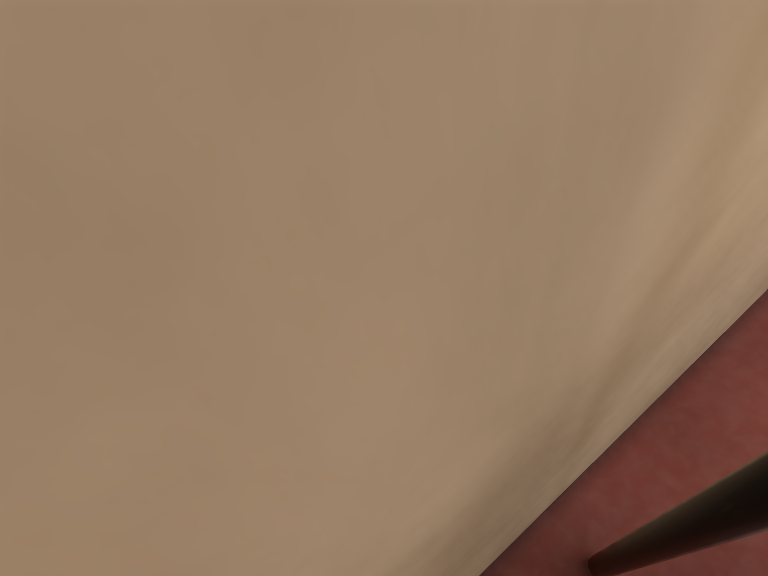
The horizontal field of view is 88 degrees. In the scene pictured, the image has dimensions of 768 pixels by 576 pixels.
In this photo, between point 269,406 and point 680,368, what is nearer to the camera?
point 269,406

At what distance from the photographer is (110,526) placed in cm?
12.2

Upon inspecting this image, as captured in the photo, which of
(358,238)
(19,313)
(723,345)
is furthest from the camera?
(723,345)

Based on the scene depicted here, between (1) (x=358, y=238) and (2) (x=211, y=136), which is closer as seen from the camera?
(2) (x=211, y=136)

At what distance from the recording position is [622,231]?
235 mm

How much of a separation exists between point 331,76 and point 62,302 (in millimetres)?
71

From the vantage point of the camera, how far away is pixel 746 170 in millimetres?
320

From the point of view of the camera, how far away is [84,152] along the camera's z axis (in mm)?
67

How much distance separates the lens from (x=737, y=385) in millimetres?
1199

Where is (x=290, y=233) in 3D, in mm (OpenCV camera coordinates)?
(-24, -14, 100)

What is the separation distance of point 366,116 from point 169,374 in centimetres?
8.2

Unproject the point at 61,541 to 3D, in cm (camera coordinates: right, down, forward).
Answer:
(-9.2, 7.2, 11.4)

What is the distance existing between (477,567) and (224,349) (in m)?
0.999

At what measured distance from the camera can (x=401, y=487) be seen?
10.36 inches

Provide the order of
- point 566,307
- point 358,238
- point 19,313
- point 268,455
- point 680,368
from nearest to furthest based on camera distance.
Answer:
point 19,313, point 358,238, point 268,455, point 566,307, point 680,368

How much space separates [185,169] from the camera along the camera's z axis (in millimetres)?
78

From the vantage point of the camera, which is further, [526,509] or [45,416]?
[526,509]

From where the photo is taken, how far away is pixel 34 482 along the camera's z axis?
3.84 inches

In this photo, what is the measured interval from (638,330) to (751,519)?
0.187 meters

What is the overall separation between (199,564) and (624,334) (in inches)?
15.83

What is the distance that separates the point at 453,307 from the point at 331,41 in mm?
114

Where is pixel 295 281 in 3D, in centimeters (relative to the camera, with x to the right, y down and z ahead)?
(-2.4, -0.2, 11.0)

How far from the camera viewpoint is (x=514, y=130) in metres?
0.128
